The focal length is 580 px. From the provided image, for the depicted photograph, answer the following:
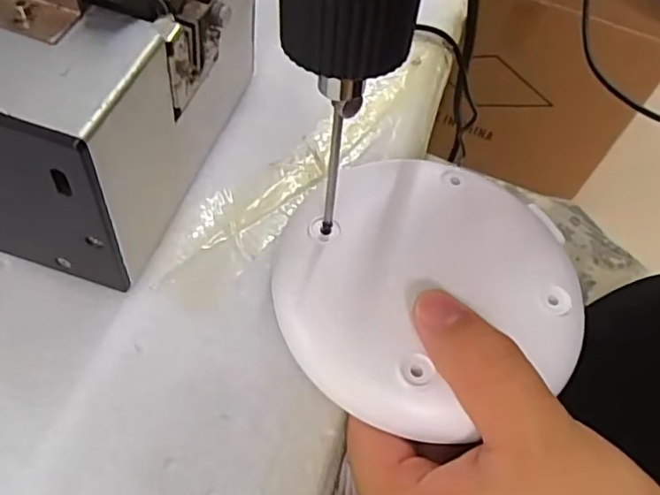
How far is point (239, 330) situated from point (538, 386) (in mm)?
98

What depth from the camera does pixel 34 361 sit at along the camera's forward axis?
0.610 ft

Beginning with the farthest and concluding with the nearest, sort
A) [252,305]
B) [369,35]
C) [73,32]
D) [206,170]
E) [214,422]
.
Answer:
[206,170], [252,305], [214,422], [73,32], [369,35]

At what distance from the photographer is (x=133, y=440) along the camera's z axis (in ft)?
0.576

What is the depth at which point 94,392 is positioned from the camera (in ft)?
0.599

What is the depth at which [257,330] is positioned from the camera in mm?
202

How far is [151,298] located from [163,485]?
63mm

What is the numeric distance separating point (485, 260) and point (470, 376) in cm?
5.3

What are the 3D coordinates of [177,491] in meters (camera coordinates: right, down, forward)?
(-0.045, 0.071, 0.169)

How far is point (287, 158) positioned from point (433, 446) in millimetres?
130

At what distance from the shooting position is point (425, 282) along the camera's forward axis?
19.4cm

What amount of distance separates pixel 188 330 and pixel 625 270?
13.65 inches

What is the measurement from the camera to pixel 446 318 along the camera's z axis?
175 mm

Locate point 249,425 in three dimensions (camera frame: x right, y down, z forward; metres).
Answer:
(-0.025, 0.056, 0.183)

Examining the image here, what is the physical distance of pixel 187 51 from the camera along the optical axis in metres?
0.182

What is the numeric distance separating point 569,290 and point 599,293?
230 millimetres

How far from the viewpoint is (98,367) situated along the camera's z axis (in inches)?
7.38

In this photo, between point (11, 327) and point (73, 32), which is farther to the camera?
point (11, 327)

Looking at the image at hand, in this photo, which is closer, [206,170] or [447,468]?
[447,468]

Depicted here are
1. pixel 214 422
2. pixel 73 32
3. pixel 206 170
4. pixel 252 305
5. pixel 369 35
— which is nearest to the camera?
pixel 369 35

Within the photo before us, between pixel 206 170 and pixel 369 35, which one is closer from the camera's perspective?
pixel 369 35

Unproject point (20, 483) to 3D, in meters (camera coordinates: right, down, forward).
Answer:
(-0.088, 0.067, 0.165)

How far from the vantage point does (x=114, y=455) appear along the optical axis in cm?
17.3
